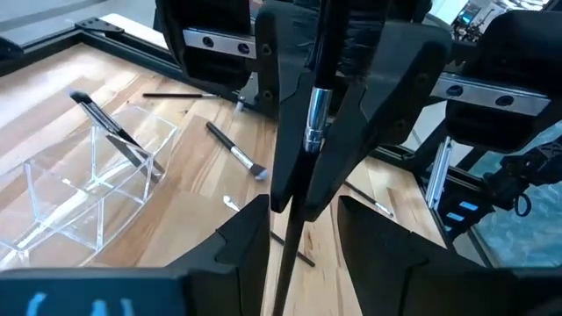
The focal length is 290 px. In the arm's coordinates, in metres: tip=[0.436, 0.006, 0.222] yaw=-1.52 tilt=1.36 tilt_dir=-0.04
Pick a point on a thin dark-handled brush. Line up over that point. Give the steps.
Thin dark-handled brush: pixel (313, 123)
Going straight down, the gripper lands at: (309, 210)
Error right in the picture ~ -0.013 m
Error up in the picture ~ 0.006 m
Picture right, in the arm's axes = (cos(yaw), sin(yaw)) = (cos(-1.52), sin(-1.52)) = (0.051, -0.999)
Picture up, in the arm's axes = (-sin(yaw), cos(yaw)) = (0.999, 0.051)
Move = error right * picture right + error up * picture up = -0.013 * (0.051, -0.999) + 0.006 * (0.999, 0.051) = (0.005, 0.013) m
Goal = tip + move = (0.436, 0.006) + (0.005, 0.013) = (0.441, 0.019) m
Length of the move = sqrt(0.005**2 + 0.013**2) = 0.014 m
Lined up before the move (within 0.02 m)? 0.014 < 0.02, so yes
